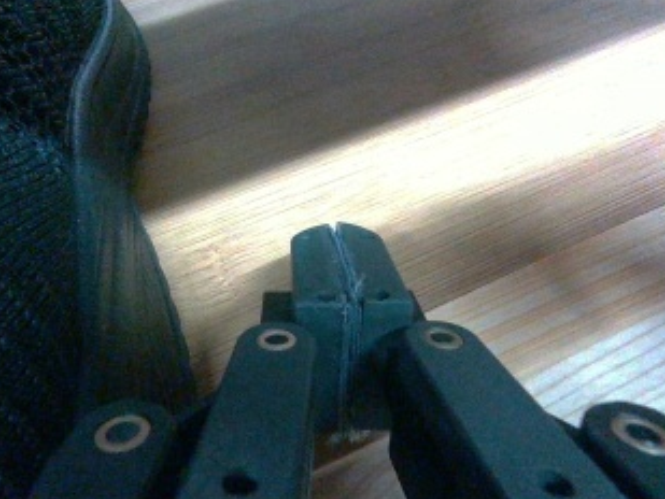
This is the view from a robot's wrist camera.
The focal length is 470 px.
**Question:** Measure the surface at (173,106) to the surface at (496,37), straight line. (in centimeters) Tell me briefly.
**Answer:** ~11.4 cm

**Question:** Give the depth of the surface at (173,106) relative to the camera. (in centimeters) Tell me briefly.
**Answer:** I'd say 15.4 cm.

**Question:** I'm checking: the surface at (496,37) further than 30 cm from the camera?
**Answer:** no

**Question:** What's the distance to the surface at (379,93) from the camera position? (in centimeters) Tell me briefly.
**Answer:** Looks like 15.4 cm.

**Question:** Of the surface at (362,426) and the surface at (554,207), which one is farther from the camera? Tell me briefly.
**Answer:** The surface at (554,207) is more distant.

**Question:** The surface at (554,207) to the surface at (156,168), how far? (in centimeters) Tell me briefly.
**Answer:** 11.3 cm or so.

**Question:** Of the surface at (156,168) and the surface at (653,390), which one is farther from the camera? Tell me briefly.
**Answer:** The surface at (156,168).

